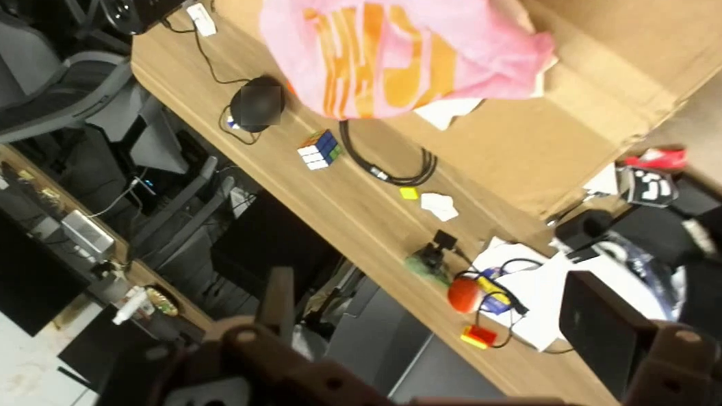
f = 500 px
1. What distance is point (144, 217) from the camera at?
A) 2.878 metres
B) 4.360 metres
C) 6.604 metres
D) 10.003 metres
A) 2.878 metres
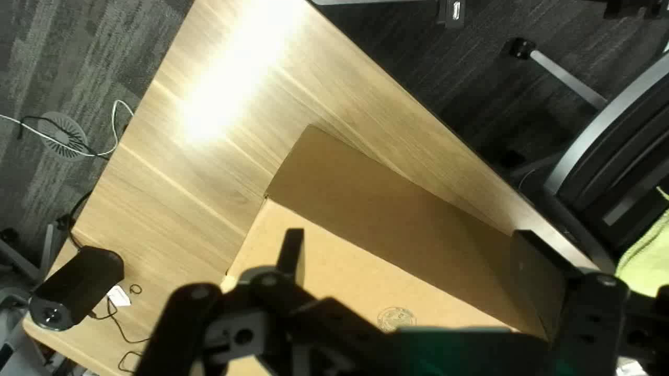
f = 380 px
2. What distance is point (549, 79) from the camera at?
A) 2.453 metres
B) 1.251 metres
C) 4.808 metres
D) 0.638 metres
B) 1.251 metres
